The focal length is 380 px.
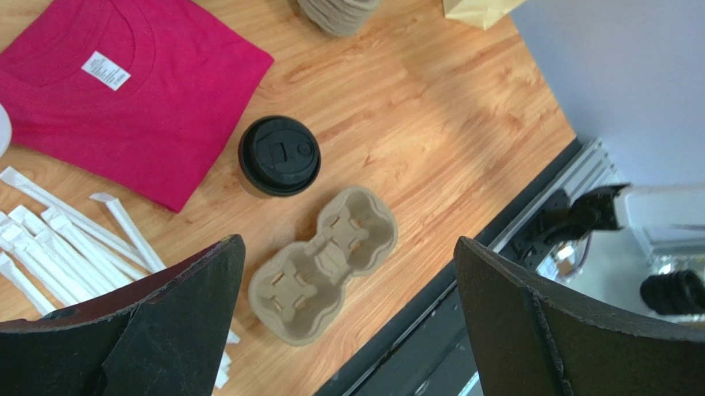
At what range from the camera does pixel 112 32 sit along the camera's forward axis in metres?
0.415

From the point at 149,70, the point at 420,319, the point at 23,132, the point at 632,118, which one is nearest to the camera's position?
the point at 23,132

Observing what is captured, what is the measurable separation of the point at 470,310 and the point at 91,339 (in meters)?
0.111

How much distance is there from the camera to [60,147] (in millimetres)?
371

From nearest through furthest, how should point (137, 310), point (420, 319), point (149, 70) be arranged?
1. point (137, 310)
2. point (149, 70)
3. point (420, 319)

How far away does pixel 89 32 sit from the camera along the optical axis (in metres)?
0.403

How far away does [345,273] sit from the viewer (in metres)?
0.469

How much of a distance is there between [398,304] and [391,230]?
115 mm

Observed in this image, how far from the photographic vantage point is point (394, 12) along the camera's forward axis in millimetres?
645

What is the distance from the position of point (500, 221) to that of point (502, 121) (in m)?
0.196

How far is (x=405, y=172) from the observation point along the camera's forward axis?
587 mm

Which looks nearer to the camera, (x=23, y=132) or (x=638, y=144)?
(x=23, y=132)

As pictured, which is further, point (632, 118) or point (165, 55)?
point (632, 118)

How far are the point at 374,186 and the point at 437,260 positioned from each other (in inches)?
6.04

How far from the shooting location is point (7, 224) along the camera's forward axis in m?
0.350

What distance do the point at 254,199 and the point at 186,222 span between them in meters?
0.084

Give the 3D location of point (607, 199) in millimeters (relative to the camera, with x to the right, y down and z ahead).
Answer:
(395, 3, 578)

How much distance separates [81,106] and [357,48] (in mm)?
384

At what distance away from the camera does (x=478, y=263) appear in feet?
0.406

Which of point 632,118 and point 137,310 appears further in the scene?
point 632,118

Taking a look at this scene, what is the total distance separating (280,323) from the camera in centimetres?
41.4

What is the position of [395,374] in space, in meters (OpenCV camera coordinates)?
(0.059, 0.243, 0.509)

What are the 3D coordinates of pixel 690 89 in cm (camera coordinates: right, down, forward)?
(63.6, -20.5, 70.2)
